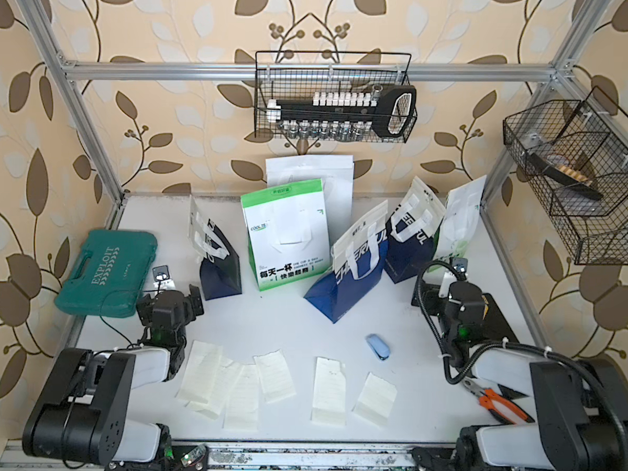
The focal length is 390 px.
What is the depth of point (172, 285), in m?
0.84
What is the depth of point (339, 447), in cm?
78.5
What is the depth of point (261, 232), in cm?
91.0
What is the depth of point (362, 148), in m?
1.13
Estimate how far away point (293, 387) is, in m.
0.85
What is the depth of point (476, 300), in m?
0.69
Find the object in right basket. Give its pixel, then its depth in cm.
(560, 168), 76.0 cm
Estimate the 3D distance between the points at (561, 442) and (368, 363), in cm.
46.3
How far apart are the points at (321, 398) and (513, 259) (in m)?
0.71
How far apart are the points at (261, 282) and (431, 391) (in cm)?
45.9
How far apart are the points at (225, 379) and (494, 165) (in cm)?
98.3
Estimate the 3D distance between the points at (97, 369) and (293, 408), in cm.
46.8
